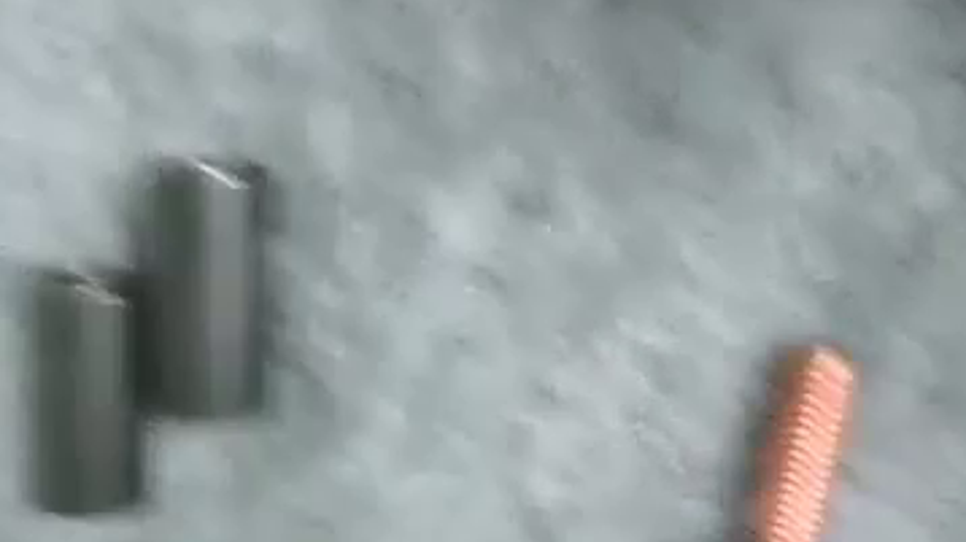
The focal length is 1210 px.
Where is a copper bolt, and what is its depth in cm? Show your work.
Pixel: (818, 378)
Edges: (754, 505), (827, 521)
Size in the image = √((827 - 754)² + (521 - 505)²) = 75 px
Actual size ≈ 1.0 cm
Depth = focal length · actual size / size in the image = 1210 · 1.0 / 75 = 16.1 cm
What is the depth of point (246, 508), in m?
0.189
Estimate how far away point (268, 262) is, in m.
0.176
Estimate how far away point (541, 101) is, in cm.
16.1
